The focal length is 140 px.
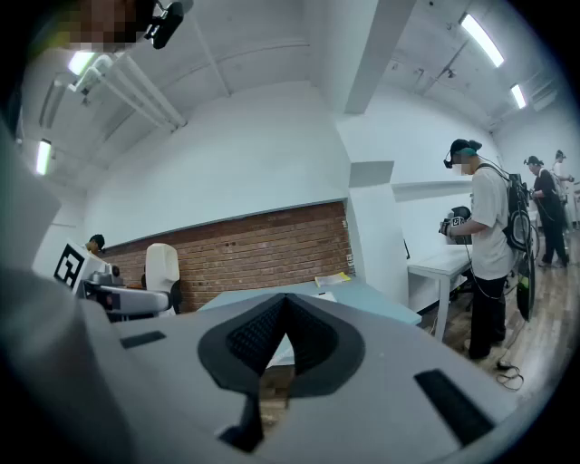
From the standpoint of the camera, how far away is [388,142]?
0.880m

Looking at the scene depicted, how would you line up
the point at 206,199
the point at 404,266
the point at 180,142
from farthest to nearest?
the point at 180,142 → the point at 206,199 → the point at 404,266

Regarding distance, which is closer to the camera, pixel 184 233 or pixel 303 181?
pixel 303 181

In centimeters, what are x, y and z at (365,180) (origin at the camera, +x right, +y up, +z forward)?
(62.4, 38.1, 98.3)

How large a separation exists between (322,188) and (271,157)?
532 mm

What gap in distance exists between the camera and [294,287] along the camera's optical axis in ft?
3.467

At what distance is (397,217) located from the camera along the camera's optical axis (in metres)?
0.965

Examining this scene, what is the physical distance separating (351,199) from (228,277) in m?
1.289

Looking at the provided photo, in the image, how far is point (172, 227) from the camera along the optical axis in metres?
1.139

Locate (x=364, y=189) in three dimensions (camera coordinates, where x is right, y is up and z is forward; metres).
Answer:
(0.627, 0.313, 1.012)

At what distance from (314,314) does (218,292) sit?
144.2 cm

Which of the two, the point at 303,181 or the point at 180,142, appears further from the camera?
the point at 180,142

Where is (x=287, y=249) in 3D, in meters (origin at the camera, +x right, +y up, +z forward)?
(-0.003, -0.191, 1.195)

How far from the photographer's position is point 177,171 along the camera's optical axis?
119.6cm

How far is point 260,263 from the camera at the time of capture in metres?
1.196

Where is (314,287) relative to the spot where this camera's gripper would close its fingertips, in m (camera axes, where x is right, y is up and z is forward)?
(0.213, -0.406, 0.882)

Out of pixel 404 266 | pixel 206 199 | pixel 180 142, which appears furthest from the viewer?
pixel 180 142

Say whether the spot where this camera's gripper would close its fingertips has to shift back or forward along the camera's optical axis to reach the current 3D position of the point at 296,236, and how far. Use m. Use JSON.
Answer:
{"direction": "forward", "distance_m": 1.096}

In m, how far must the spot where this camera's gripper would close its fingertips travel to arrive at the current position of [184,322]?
0.074

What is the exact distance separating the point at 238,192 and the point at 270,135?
637 mm

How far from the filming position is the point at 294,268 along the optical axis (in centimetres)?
117.6

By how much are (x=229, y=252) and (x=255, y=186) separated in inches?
25.71

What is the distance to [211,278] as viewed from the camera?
1205mm

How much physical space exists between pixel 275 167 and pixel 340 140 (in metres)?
0.576

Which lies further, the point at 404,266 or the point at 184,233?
the point at 184,233

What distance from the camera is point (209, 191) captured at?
1144 mm

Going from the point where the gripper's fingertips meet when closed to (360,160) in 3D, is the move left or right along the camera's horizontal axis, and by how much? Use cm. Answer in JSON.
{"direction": "right", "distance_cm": 53.2}
